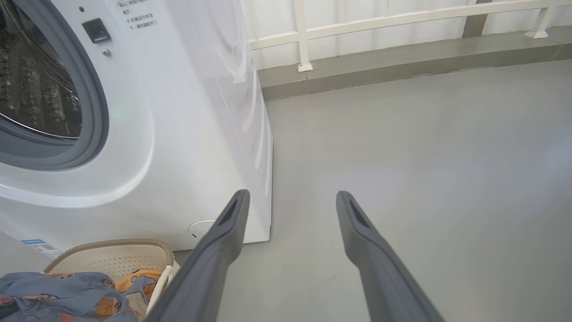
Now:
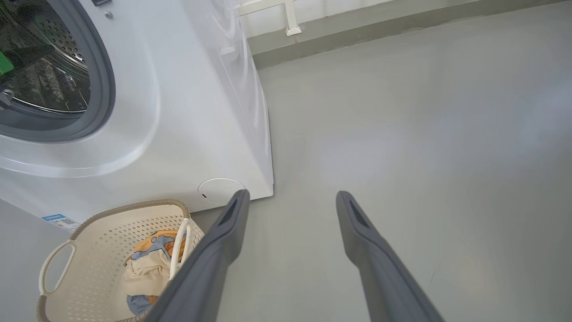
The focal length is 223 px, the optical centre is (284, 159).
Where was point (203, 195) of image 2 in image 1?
[194, 235]
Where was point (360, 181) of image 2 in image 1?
hidden
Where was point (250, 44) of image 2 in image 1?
[260, 76]
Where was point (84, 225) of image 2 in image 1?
[64, 255]
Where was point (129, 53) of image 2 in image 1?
[126, 91]
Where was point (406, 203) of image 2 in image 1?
[414, 265]
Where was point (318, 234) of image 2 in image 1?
[314, 293]
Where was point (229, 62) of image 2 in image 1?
[234, 103]
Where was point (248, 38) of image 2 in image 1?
[259, 70]
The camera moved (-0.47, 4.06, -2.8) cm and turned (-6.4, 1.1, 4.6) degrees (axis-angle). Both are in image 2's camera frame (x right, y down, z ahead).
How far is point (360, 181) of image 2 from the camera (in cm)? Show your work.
In image 1: hidden, so can't triangulate
Depth ≈ 52.3 cm
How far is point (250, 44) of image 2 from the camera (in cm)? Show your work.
In image 1: (260, 76)
Lens distortion: small
Corrected for the turn = (260, 76) rotated by (6.4, -1.1, -4.6) degrees = (246, 49)
Parallax in y = 49 - 44 = 5 px, too small to triangulate
Depth ≈ 105.6 cm
